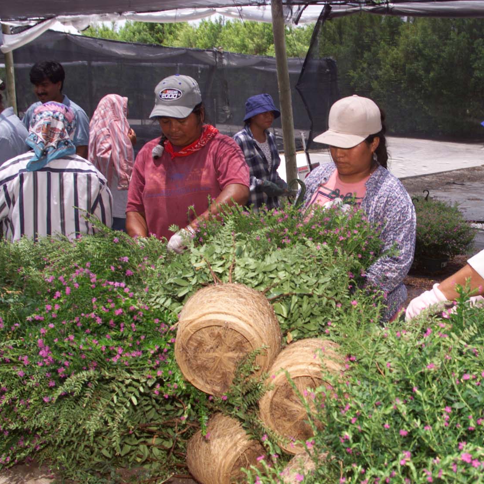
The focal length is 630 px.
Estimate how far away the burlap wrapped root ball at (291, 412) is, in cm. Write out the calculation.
Edge pixels: (331, 341), (280, 446)
True size ≈ 35.3 cm
Size in pixels = √((331 - 280)² + (446 - 341)²) = 117 px
Distance from the camera = focal length · true size / size in pixels = 630 · 35.3 / 117 = 190.1 cm
